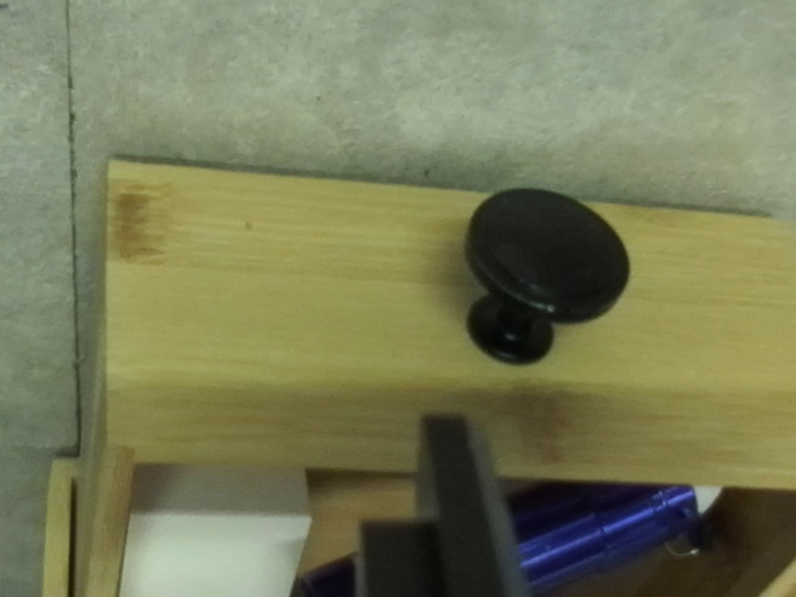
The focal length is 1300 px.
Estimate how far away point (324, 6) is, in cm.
23.9
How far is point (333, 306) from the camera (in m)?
0.25
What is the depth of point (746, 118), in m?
0.27
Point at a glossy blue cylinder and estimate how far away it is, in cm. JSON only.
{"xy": [593, 524], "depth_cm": 27.9}
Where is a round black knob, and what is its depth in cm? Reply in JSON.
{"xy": [545, 246], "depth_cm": 23.4}
